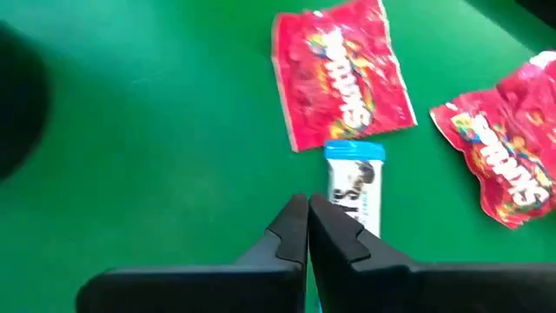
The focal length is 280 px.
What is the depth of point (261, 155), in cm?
16.5
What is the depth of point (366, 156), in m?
0.161
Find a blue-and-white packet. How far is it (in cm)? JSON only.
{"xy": [351, 183], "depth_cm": 16.0}
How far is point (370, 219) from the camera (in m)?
0.158
